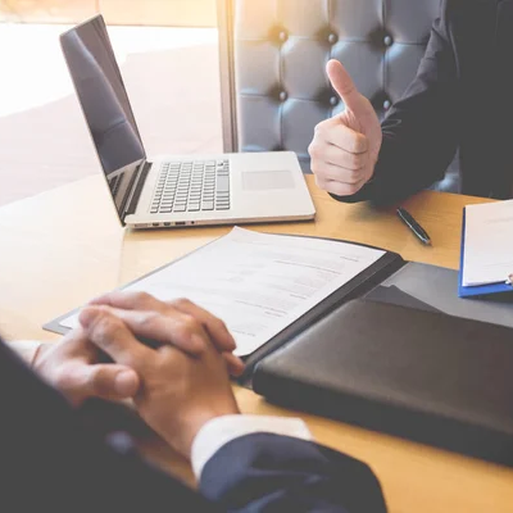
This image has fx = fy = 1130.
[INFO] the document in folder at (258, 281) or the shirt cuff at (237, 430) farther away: The document in folder
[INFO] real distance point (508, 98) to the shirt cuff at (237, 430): 912 mm
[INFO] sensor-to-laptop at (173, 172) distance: 1382 mm
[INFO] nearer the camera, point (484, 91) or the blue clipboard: The blue clipboard
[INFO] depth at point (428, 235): 1220 mm
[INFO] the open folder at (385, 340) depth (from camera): 924 mm
